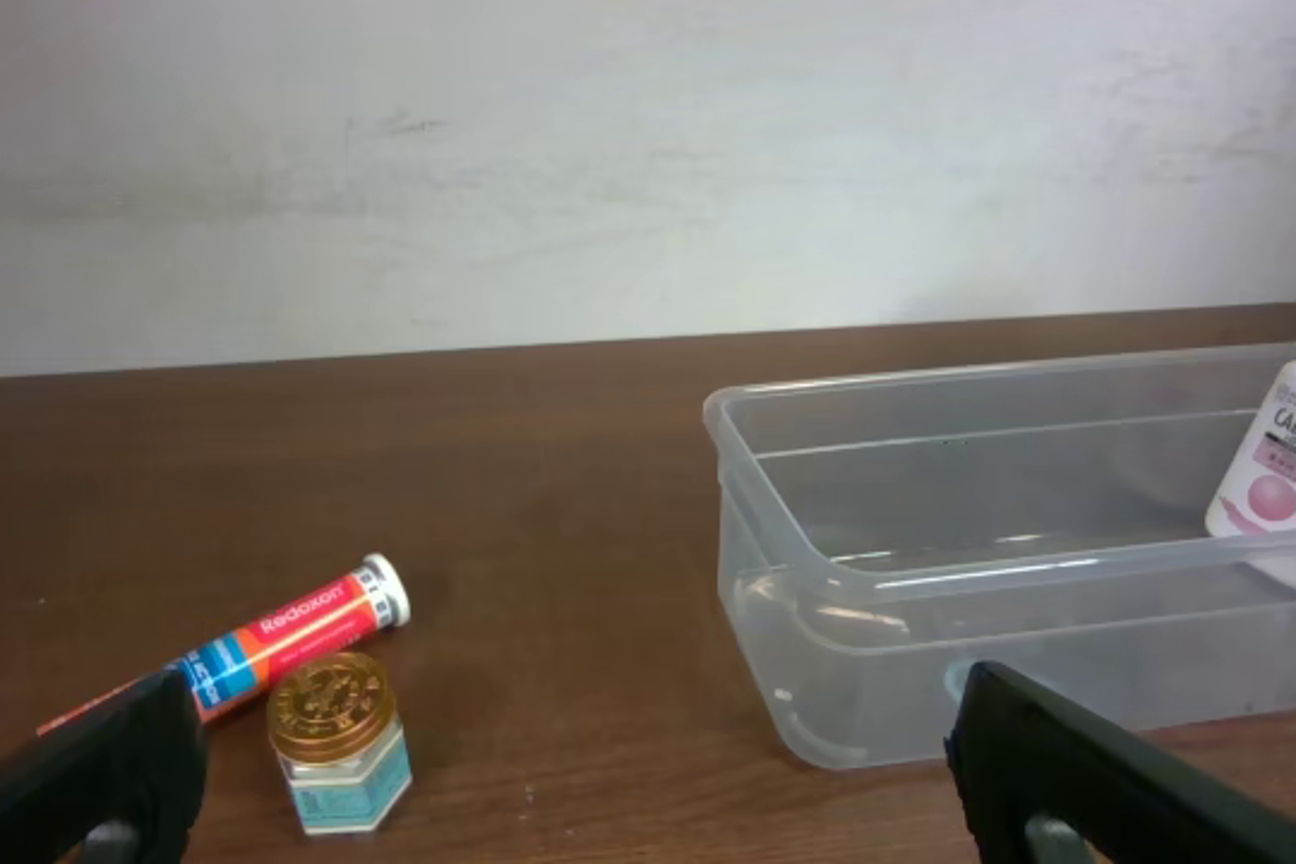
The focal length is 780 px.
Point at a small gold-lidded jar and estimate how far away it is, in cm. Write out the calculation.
Pixel: (334, 728)
Opposite edges: (282, 765), (398, 727)
Size in the image = sqrt((398 - 282)**2 + (765 - 727)**2) = 122 px
Real size ~ 3.7 cm
Depth = focal length * real size / size in the image = 780 * 3.7 / 122 = 23.7 cm
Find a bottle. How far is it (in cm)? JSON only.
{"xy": [1285, 490], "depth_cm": 34.0}
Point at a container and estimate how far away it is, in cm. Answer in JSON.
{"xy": [963, 505], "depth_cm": 37.5}
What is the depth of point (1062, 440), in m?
0.364
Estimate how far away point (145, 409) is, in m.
0.540
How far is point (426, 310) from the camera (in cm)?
60.4
